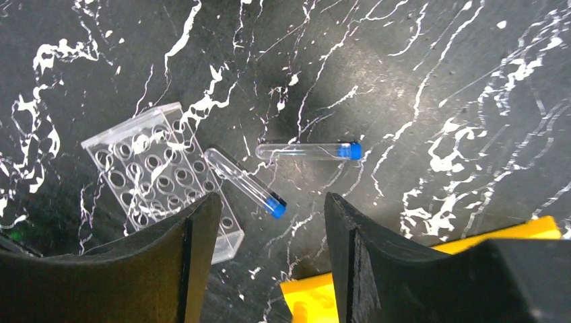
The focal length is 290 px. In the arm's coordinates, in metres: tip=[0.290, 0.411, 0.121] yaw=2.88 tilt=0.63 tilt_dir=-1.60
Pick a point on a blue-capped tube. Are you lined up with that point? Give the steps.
Blue-capped tube: pixel (231, 173)
Spot straight below the gripper: (294, 155)
Error right in the picture ≈ -0.055 m
Error up in the picture ≈ -0.017 m
Picture right, in the arm's axes = (cos(yaw), sin(yaw)) = (cos(2.88), sin(2.88)) = (-0.966, 0.259)
Picture up, in the arm's axes = (-sin(yaw), cos(yaw)) = (-0.259, -0.966)
Move = error right × picture right + error up × picture up = -0.055 × (-0.966, 0.259) + (-0.017) × (-0.259, -0.966) = (0.058, 0.002) m
New position = tip + move = (0.290, 0.411) + (0.058, 0.002) = (0.348, 0.413) m
Length of the move = √(0.058² + 0.002²) = 0.058 m
Lined up (within 0.02 m)? 0.058 ≥ 0.02, so no
